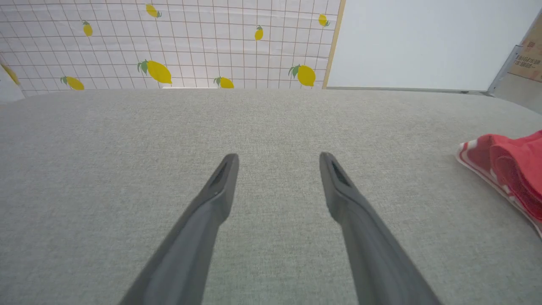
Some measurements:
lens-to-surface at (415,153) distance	236 mm.
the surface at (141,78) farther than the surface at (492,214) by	623 mm.
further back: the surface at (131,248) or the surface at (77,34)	The surface at (77,34).
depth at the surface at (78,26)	659 mm.
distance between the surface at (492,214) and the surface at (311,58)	781 mm.
